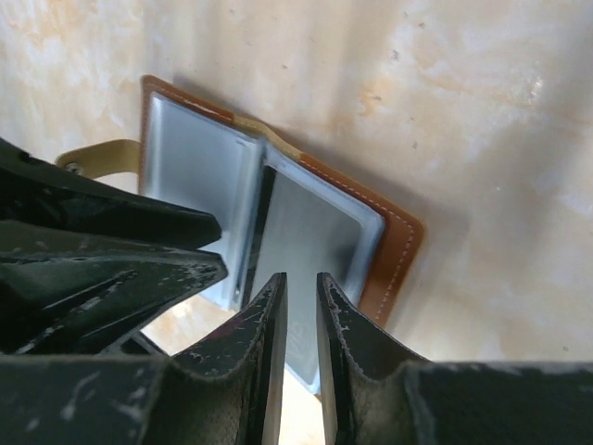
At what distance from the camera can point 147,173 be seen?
0.21 metres

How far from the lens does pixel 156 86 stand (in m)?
0.20

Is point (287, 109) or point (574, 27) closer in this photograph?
point (574, 27)

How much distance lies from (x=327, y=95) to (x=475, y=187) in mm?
64

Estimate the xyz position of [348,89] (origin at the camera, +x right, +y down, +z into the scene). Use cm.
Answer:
(1.9, -4.9, 14.7)

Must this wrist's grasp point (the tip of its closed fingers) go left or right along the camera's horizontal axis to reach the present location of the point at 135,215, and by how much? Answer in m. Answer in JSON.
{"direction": "left", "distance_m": 0.071}

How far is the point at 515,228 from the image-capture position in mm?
124

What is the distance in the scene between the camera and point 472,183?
12.8 centimetres

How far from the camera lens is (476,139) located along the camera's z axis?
0.12 m

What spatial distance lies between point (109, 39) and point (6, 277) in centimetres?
15.2

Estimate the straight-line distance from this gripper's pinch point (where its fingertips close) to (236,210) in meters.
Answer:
0.05

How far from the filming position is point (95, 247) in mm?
142

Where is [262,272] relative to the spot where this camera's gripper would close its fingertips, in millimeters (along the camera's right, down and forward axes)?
(-17, 1, 36)

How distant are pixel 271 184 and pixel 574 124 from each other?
0.11 m

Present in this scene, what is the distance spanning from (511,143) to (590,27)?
0.111 ft

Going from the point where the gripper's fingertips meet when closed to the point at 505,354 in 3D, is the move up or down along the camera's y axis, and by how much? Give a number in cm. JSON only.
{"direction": "down", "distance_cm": 2.5}

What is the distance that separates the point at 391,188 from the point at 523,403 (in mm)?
120

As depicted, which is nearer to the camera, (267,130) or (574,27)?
(574,27)

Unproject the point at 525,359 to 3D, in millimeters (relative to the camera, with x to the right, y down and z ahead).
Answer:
(78, 47, 132)

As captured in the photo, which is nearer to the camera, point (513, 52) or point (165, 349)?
point (513, 52)

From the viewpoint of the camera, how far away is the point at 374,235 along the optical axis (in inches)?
5.53

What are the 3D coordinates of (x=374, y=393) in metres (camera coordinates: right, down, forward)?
(0.008, 0.018, 0.042)

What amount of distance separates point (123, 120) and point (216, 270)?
131mm

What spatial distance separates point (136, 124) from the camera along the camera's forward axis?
0.24 meters

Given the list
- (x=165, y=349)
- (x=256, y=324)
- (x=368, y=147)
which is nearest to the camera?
(x=256, y=324)

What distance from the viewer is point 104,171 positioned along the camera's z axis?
23.2cm

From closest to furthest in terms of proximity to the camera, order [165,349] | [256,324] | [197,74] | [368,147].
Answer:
[256,324] < [368,147] < [197,74] < [165,349]
